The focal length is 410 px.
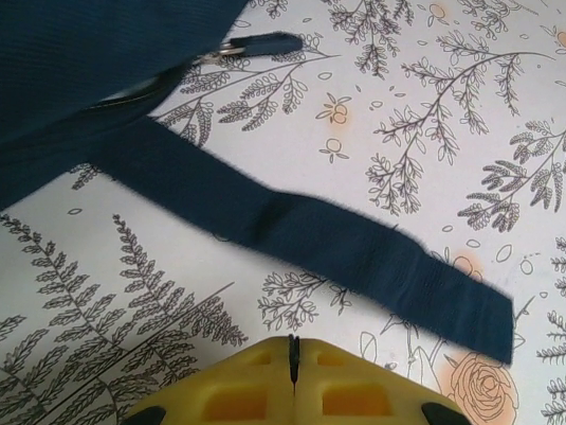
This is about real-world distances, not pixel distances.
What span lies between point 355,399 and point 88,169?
0.301ft

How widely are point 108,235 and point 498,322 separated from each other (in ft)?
0.432

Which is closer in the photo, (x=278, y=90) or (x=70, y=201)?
(x=70, y=201)

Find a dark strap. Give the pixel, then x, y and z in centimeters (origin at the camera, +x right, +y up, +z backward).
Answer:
[366,255], at (2.7, -1.4, -13.2)

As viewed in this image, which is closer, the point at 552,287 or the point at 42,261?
the point at 42,261

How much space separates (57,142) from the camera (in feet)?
0.365

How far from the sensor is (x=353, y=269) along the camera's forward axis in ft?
0.426

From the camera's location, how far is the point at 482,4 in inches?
8.57

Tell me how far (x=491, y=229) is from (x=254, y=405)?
0.416 feet

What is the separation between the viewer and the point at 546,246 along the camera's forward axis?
16.7 cm

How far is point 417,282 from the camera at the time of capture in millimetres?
137

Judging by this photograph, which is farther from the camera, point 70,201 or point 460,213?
point 460,213

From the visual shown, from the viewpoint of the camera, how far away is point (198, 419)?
64 millimetres

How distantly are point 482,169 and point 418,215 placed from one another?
45 millimetres

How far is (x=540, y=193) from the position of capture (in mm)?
178

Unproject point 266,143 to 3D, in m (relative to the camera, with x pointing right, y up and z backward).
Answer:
(-0.006, 0.023, -0.139)

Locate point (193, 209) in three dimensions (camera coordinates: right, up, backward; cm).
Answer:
(-2.6, 0.1, -12.1)

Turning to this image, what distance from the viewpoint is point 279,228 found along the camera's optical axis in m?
0.127
